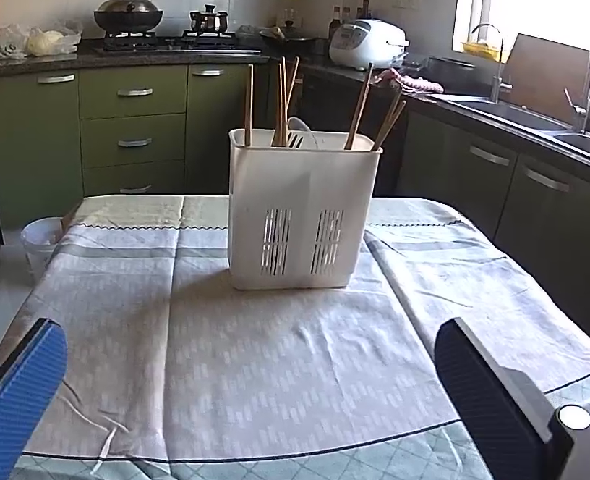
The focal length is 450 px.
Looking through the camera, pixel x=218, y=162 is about 2.04 meters away.
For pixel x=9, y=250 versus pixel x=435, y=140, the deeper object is pixel x=9, y=250.
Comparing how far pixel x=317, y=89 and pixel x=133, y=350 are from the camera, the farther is pixel x=317, y=89.
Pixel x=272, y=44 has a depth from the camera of 2.07 meters.
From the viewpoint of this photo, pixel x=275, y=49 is 2.02 meters away.
